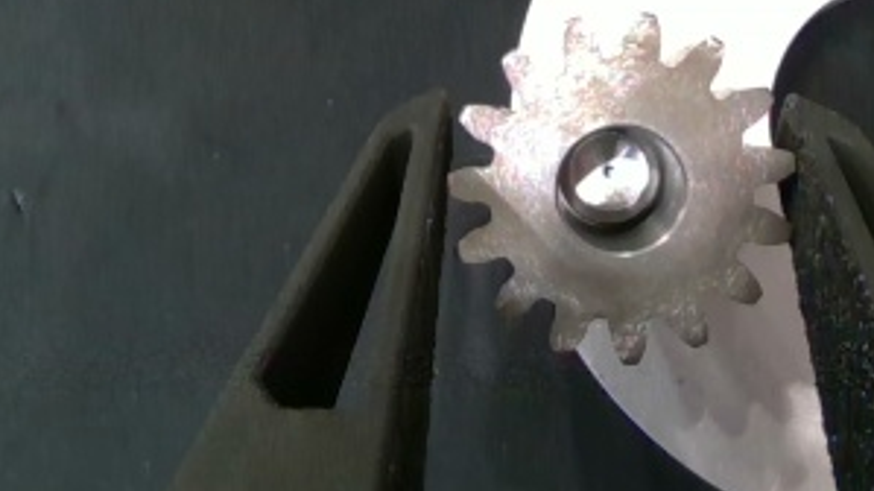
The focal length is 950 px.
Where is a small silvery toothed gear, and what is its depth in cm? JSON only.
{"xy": [627, 173], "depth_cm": 11.8}
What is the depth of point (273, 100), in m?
0.172
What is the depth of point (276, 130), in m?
0.171
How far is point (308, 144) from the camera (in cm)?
17.0
